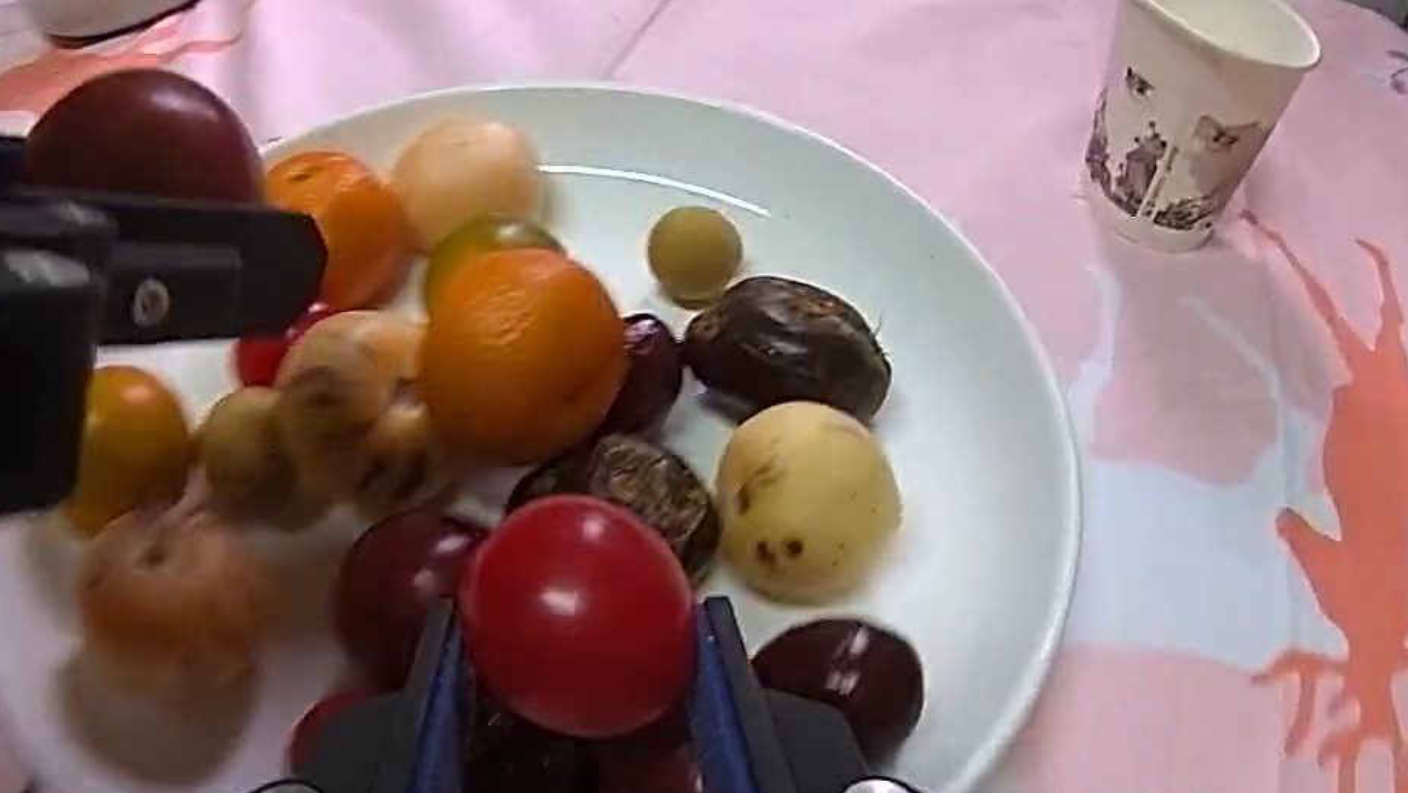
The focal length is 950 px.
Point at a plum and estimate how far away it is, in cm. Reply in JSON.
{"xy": [148, 139], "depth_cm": 11.6}
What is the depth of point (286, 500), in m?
0.210
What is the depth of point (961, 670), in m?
0.167
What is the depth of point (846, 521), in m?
0.179
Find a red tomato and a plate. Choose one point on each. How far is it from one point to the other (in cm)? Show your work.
Red tomato: at (581, 617), depth ≈ 10.9 cm
Plate: at (984, 369), depth ≈ 21.4 cm
Offset in the image plane ≈ 10.2 cm
Depth offset = 21.4 - 10.9 = 10.5 cm
Total distance = √(offset in the image plane² + depth offset²) = √(10.2² + 10.5²) = 14.6 cm
